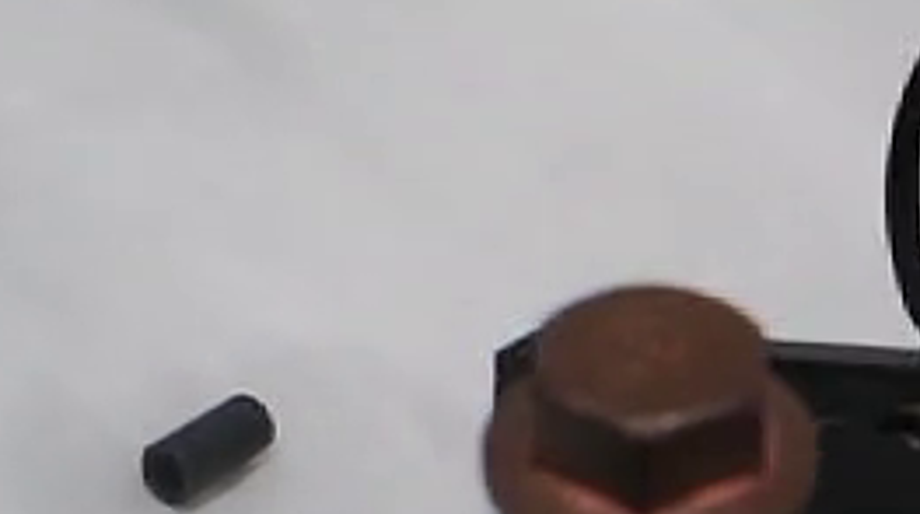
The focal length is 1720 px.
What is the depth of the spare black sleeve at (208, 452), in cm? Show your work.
Real size: about 3.8 cm
Endpoints: (149, 492), (269, 413)
Size in the image = sqrt((269 - 149)^2 + (492 - 413)^2) = 144 px
Distance = focal length * real size / size in the image = 1720 * 3.8 / 144 = 45.4 cm
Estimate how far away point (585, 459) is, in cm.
9.1
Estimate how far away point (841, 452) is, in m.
0.192
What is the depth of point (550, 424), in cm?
9.1
